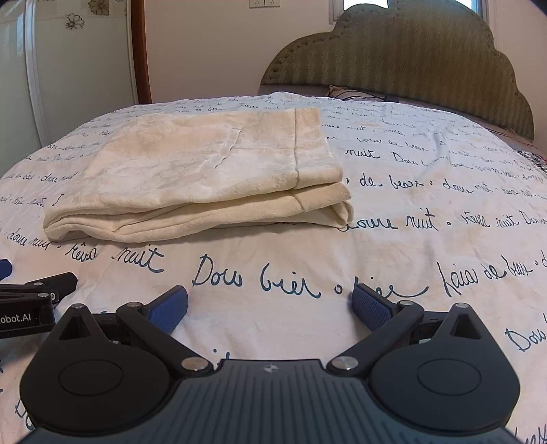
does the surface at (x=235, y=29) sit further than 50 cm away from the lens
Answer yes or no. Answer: yes
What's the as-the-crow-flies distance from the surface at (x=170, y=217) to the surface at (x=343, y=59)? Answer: 144.1 cm
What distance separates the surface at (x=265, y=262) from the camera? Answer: 15.7 cm
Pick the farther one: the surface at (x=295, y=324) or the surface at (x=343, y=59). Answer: the surface at (x=343, y=59)
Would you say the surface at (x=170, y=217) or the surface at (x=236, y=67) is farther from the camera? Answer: the surface at (x=236, y=67)
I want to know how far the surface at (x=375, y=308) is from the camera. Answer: 9.6 cm
